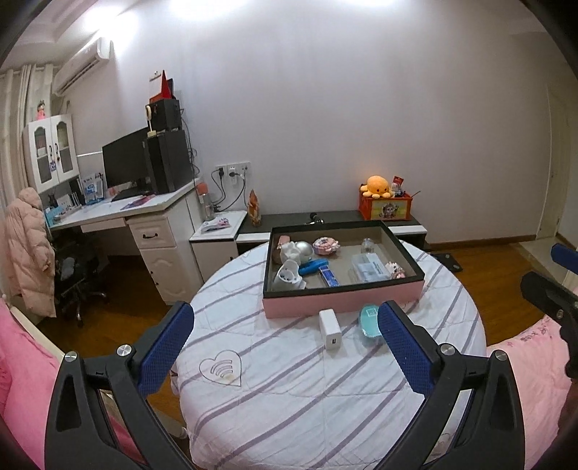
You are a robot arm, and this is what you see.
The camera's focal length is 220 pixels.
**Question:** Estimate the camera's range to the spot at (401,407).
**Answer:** 0.188 m

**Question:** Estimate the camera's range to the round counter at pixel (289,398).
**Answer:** 0.229 m

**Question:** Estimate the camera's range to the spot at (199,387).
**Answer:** 0.242 m

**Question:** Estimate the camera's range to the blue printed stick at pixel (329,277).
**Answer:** 0.414 m

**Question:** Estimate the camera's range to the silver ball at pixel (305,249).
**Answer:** 0.452 m

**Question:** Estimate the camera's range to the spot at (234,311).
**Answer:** 0.379 m

